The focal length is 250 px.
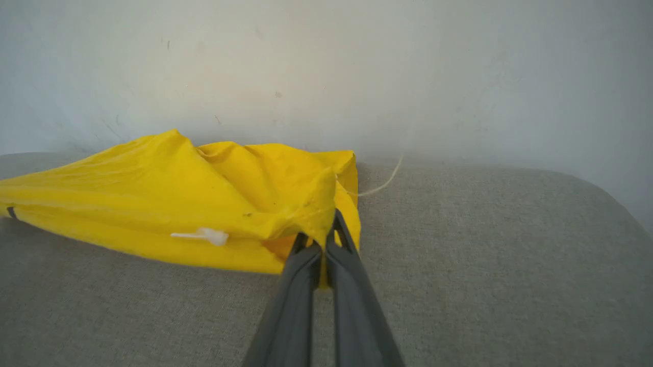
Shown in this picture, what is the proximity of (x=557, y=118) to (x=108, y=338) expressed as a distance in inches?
21.87

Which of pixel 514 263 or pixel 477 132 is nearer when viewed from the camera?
pixel 514 263

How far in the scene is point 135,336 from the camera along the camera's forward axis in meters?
0.185

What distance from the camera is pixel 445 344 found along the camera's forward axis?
0.171 metres

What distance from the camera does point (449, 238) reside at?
0.233 m

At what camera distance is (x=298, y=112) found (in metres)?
0.407

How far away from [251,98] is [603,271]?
0.460m

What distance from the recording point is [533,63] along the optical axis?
0.969 feet

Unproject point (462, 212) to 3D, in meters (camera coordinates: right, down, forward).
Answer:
(0.142, 0.031, 0.256)

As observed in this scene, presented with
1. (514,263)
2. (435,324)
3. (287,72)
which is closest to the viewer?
(435,324)

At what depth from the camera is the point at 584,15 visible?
250 mm

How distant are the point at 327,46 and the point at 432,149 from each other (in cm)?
22.9

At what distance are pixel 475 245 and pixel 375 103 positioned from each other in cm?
23.7

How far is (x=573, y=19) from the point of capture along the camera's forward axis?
255 mm

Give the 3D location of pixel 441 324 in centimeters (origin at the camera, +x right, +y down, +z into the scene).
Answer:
(8.5, 10.4, 18.0)

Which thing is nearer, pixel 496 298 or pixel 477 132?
pixel 496 298

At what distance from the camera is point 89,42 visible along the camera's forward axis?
0.372 m

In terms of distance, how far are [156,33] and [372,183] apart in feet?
1.202

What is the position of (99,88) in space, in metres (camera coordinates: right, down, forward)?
(-0.407, -0.169, 0.440)

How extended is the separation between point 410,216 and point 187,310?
21.4 cm

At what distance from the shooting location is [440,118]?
0.372m

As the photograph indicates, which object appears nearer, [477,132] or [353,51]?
[353,51]

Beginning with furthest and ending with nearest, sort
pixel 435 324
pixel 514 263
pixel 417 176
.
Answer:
pixel 417 176, pixel 514 263, pixel 435 324
